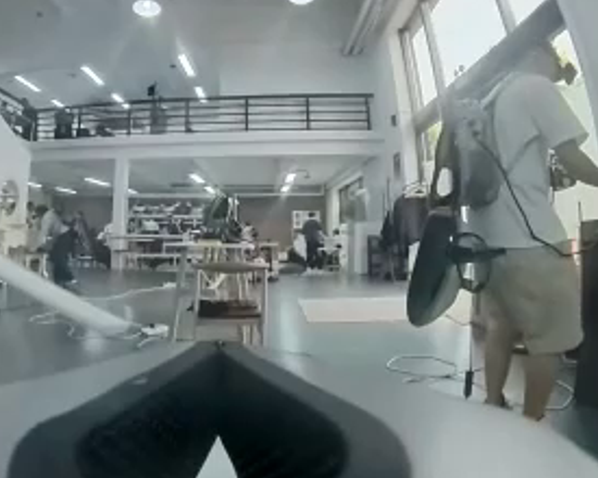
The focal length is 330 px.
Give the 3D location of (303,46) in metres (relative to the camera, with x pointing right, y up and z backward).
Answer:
(0.208, 3.744, -5.830)

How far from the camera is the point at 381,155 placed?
18.763 ft

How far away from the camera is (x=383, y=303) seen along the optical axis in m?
3.668

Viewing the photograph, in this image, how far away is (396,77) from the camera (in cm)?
493.9

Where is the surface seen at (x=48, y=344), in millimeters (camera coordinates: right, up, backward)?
(-1702, -821, -1894)

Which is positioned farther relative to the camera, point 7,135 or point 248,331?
point 7,135

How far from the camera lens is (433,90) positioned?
445.3 centimetres

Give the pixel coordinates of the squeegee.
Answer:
(44,292)

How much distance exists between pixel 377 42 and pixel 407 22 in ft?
2.492

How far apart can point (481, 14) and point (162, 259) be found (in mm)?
6196

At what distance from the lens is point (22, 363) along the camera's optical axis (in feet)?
5.028

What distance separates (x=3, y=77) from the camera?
543.2 cm

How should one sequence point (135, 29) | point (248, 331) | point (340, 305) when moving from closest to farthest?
point (248, 331) → point (340, 305) → point (135, 29)

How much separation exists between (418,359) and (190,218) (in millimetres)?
4951

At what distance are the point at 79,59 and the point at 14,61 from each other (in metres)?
1.848

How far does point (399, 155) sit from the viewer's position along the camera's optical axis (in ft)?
16.744

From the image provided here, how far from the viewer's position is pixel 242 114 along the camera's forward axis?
5841 mm

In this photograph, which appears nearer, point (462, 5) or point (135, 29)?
point (462, 5)
